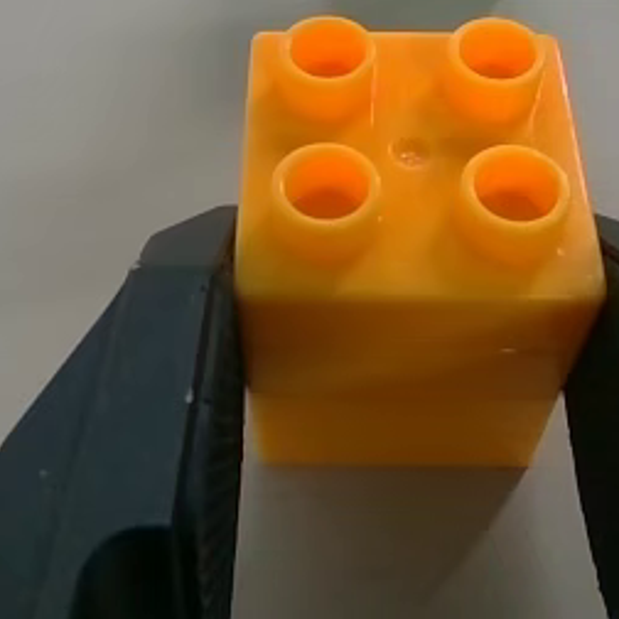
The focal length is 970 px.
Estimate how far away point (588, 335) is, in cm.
8.6
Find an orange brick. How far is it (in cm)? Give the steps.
Location: (411, 251)
Opposite edges: (237, 243), (598, 243)
Apparent size = 598 - 237 = 361 px
Actual size ≈ 3.1 cm
Distance from the camera = focal length × actual size / apparent size = 970 × 3.1 / 361 = 8.3 cm
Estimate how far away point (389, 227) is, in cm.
8.4
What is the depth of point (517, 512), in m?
0.092
